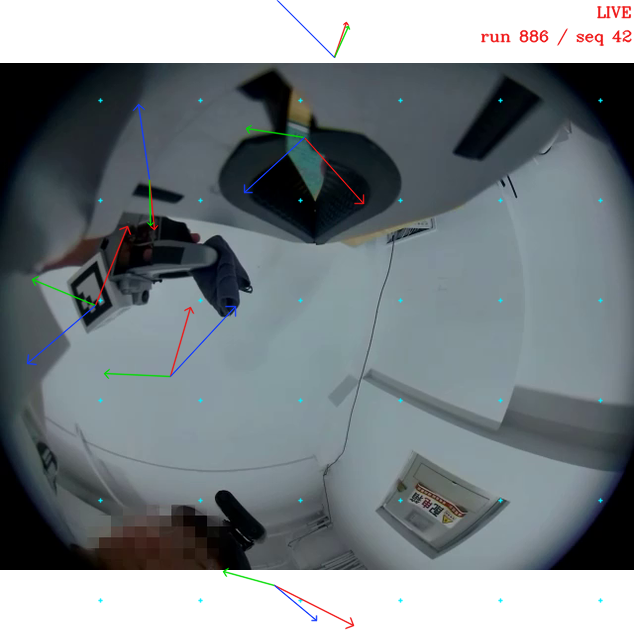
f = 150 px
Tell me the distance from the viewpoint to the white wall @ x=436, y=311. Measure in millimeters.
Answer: Roughly 533 millimetres.
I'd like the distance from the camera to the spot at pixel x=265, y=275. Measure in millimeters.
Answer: Roughly 646 millimetres.
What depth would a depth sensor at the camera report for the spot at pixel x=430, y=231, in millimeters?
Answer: Roughly 553 millimetres.
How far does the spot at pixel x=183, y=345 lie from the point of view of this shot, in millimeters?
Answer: Roughly 502 millimetres.
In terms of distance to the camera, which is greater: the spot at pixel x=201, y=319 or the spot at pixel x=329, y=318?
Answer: The spot at pixel x=329, y=318.
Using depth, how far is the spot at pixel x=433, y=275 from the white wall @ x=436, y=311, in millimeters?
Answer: Roughly 161 millimetres.
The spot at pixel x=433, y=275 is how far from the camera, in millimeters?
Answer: Roughly 552 millimetres.
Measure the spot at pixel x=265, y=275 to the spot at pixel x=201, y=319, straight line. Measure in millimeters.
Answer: Roughly 340 millimetres.
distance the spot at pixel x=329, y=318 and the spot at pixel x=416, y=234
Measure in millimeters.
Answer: Roughly 640 millimetres.
